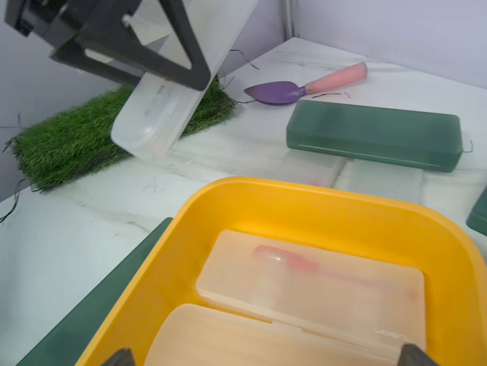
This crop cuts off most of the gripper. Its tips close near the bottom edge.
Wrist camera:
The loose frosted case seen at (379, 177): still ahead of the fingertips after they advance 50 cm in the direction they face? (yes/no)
no
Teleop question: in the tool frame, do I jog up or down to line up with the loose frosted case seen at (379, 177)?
down
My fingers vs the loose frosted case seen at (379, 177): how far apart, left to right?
13.7 cm to the right
